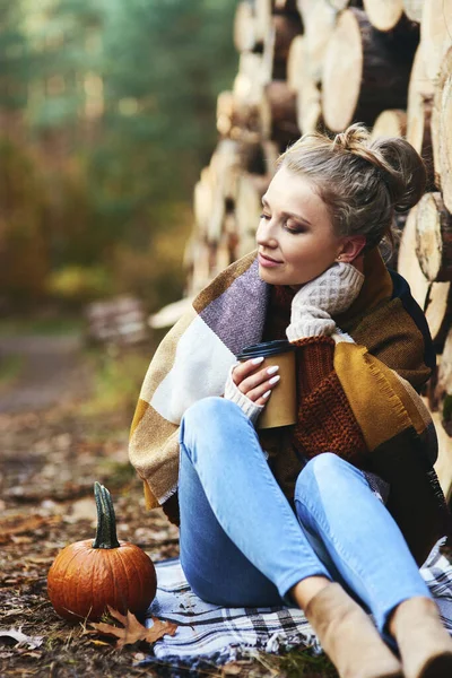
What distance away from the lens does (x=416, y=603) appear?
1.56 meters

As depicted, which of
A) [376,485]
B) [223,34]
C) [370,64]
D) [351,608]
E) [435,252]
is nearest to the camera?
[351,608]

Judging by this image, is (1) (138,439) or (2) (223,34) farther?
(2) (223,34)

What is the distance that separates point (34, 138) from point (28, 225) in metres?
5.94

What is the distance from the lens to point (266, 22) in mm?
5102

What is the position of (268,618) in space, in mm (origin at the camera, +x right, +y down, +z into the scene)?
(103, 677, 2025)

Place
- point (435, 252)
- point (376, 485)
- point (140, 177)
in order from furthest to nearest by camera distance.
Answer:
point (140, 177), point (435, 252), point (376, 485)

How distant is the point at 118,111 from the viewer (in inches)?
640

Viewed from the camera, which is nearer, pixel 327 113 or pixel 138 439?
pixel 138 439

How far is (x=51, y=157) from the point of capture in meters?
21.7

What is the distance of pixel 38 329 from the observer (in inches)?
572

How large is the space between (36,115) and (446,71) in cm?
1661

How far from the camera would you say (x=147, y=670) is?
5.91 ft

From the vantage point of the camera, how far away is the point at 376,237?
2.09 m

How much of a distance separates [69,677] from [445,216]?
5.20ft

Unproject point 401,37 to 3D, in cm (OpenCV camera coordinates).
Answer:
(66, -113, 315)

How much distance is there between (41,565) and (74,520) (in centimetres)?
66

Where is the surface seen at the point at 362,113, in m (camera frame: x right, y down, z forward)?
(0.53, -0.88, 3.28)

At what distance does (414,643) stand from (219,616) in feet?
2.24

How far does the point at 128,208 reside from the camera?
17.5 metres

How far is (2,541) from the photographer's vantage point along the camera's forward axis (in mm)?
3006

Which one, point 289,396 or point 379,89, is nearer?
point 289,396

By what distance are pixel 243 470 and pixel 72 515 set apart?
1.83 metres
